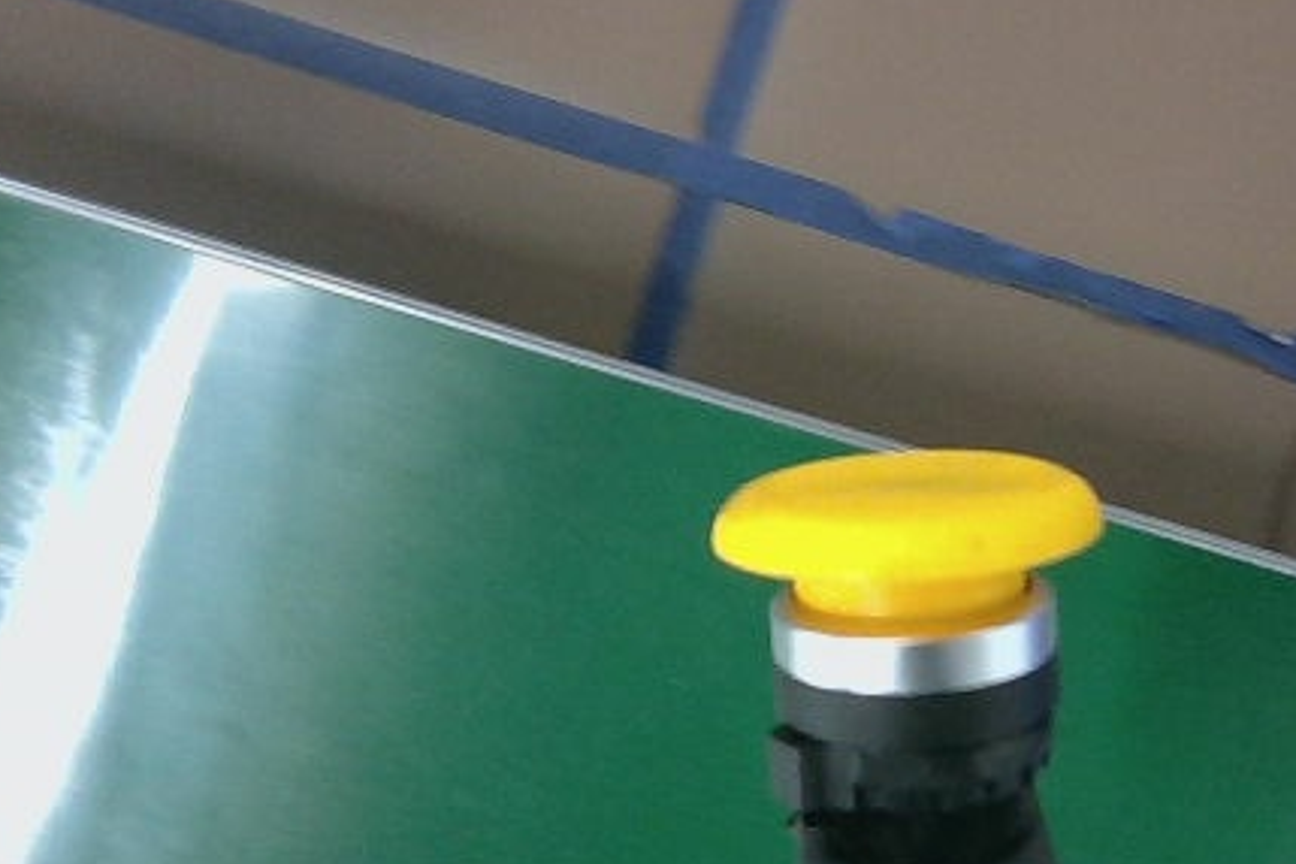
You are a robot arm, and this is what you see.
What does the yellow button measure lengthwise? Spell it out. Four centimetres
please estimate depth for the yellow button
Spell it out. Thirteen centimetres
